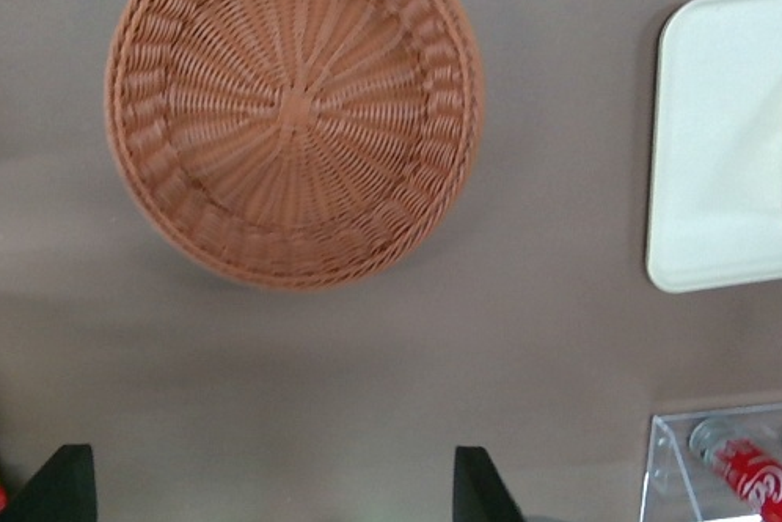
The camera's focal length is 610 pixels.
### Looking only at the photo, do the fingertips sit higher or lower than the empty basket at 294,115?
In the photo, the fingertips appear lower than the empty basket at 294,115.

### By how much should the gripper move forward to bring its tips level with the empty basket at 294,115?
Roughly 37.2 cm.

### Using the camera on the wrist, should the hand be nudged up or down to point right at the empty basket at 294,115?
Up, in the camera frame.

